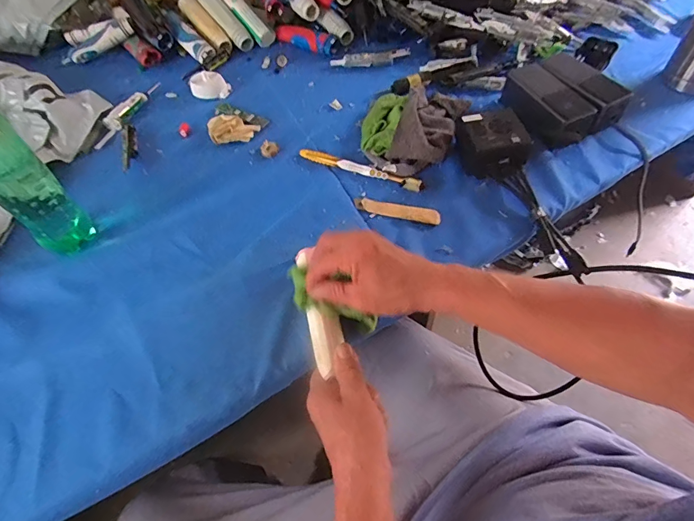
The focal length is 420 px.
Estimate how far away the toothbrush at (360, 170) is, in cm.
56.2
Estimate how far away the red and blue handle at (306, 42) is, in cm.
74.4
